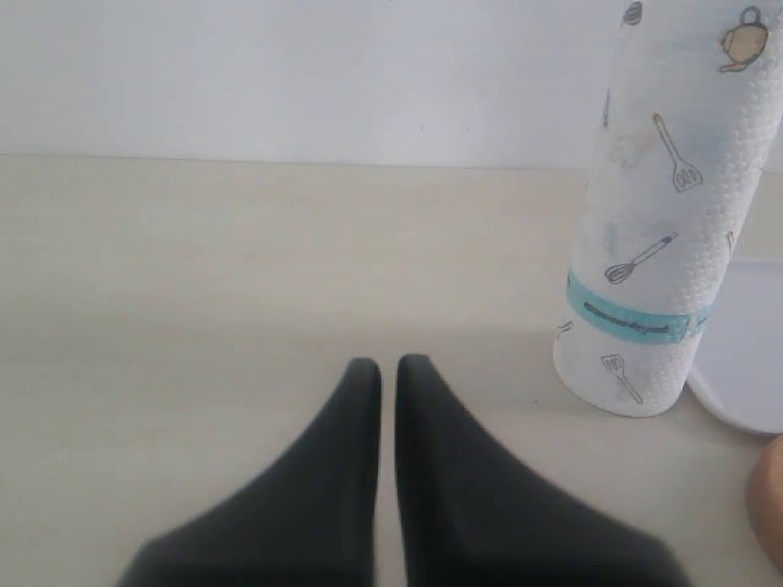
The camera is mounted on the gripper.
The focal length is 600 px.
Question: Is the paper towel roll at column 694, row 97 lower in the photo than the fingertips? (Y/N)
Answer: N

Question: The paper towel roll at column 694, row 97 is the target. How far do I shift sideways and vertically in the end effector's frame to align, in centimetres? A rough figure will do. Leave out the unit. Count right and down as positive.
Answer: [+13, -5]

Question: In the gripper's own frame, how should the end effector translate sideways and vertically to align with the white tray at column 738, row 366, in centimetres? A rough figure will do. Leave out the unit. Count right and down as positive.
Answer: [+23, +13]

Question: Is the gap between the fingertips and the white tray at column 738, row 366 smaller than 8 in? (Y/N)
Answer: N

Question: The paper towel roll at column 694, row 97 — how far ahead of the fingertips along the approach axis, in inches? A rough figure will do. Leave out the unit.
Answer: 7

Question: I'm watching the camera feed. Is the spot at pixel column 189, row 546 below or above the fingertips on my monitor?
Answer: below

